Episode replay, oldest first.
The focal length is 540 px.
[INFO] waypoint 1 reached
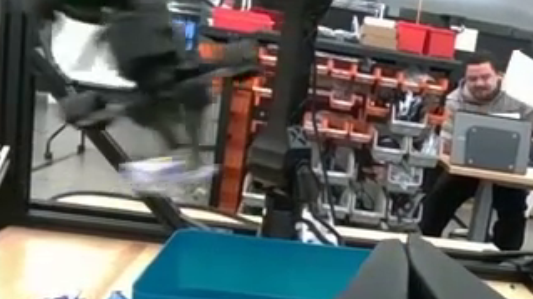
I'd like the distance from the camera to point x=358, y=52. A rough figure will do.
2.3 m.
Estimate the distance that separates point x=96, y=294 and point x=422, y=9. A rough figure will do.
4.5 m.
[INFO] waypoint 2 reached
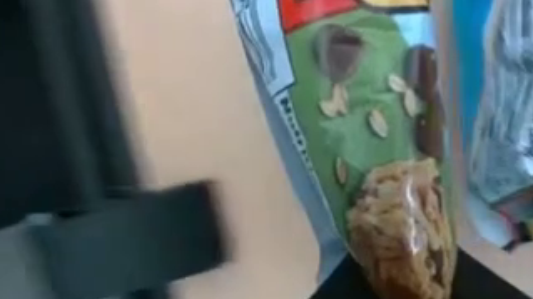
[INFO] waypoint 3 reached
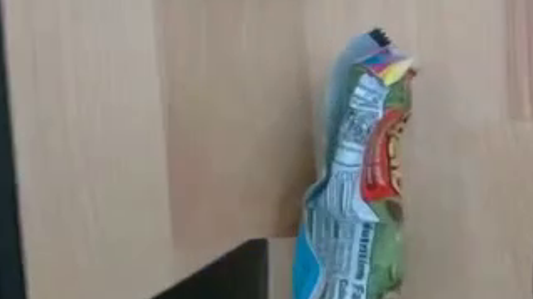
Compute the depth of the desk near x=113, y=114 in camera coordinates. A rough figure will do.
0.2 m.
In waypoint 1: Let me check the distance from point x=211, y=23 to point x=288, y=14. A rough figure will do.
2.1 m.
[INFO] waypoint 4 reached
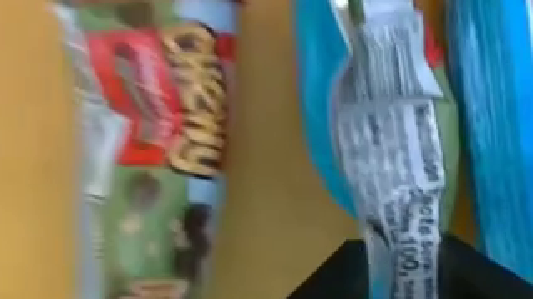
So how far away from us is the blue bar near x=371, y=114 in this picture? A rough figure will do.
0.1 m.
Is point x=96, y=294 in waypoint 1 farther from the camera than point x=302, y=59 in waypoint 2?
Yes.
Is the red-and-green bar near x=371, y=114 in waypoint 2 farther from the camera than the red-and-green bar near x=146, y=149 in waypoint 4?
No.
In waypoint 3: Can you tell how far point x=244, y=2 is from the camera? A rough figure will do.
0.2 m.
